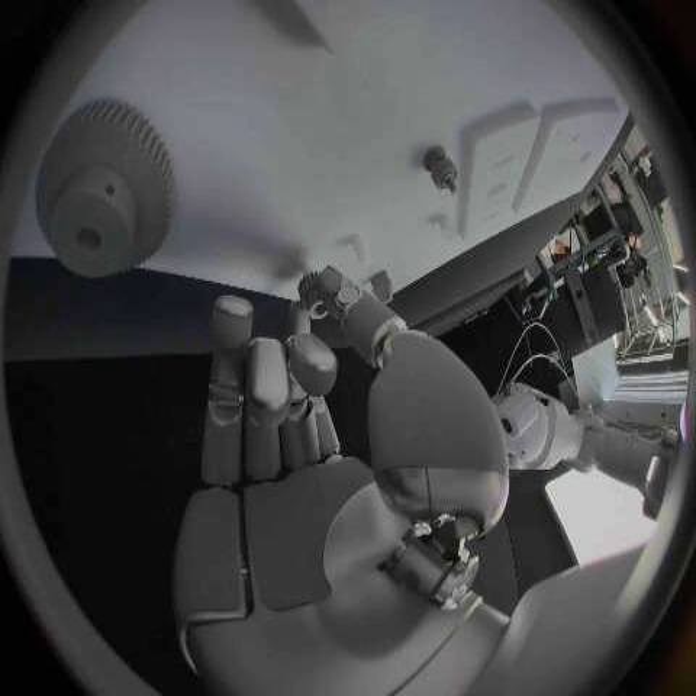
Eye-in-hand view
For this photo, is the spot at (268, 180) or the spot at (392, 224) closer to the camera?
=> the spot at (268, 180)
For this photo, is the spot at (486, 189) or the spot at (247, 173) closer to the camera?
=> the spot at (247, 173)
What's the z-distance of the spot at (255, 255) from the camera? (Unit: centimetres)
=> 10.9 centimeters
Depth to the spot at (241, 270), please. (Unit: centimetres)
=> 11.4 centimeters
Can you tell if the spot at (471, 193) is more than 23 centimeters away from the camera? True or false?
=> false
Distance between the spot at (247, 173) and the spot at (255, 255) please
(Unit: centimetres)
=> 5.0 centimeters
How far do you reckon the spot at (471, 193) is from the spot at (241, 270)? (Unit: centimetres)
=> 16.4 centimeters
